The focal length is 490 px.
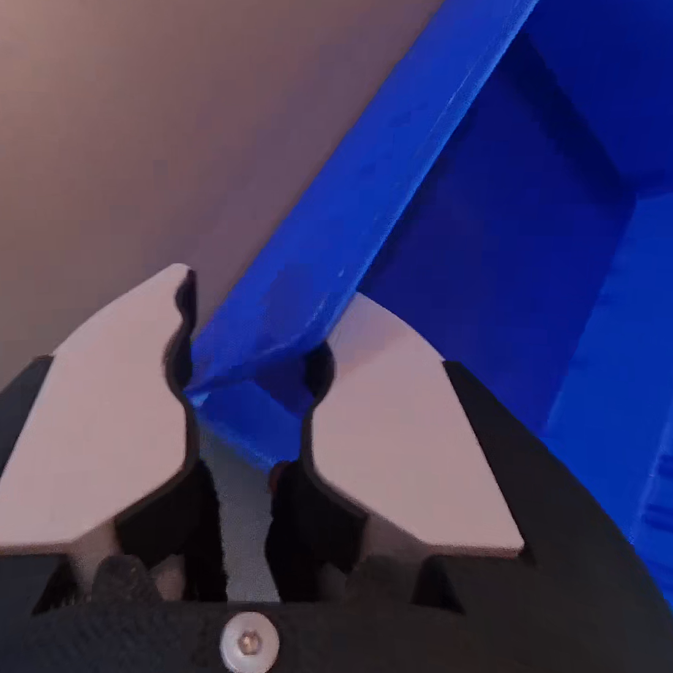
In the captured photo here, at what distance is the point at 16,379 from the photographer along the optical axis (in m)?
0.079

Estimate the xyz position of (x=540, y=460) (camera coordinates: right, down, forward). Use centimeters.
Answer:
(3.0, 1.8, 8.3)

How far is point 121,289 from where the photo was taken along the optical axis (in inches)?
6.28

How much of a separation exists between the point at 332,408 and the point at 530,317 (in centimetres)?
22.9

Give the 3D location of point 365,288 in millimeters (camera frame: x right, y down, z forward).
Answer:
(11, -22, 222)

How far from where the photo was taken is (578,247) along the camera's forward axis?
316mm

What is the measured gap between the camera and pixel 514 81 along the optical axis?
11.24 inches

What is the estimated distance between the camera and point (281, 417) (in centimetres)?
18.1

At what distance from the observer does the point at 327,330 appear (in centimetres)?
9.8

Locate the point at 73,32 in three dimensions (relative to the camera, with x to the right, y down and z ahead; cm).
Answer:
(-9.0, -10.4, 14.9)

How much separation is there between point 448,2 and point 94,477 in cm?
26.2

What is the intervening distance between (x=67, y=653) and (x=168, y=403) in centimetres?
3.9

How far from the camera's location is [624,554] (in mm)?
72

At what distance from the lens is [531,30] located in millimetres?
289

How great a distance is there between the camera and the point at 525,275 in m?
0.287
